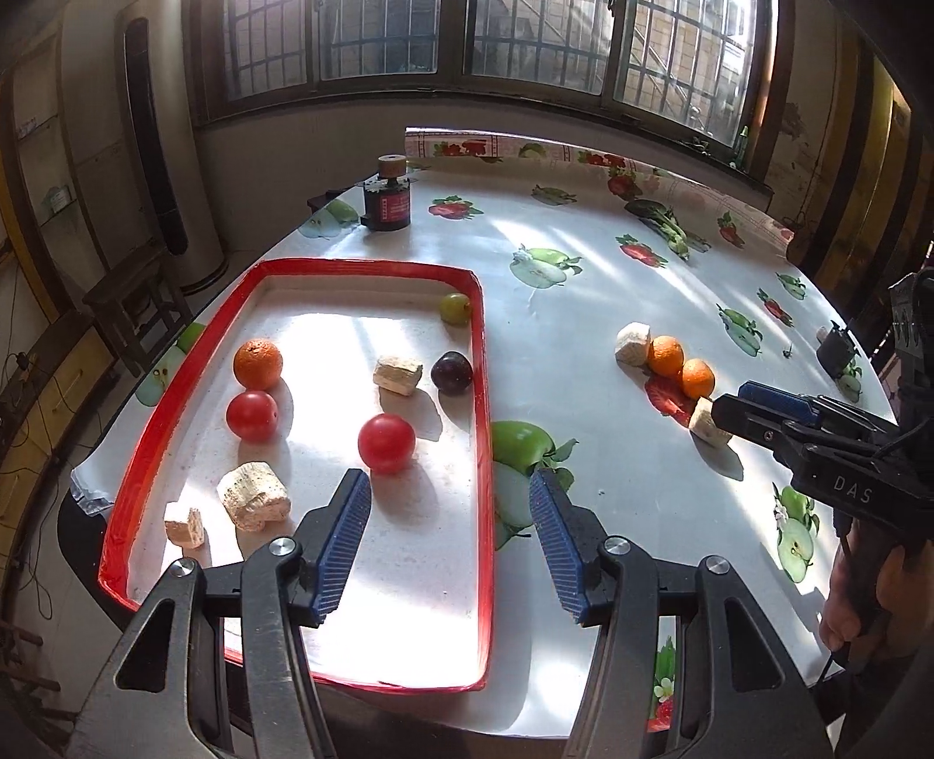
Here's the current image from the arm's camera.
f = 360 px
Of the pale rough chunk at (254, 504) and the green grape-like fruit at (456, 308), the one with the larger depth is the green grape-like fruit.
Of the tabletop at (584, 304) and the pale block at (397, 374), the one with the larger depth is the tabletop.
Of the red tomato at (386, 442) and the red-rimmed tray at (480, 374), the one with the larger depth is the red-rimmed tray.
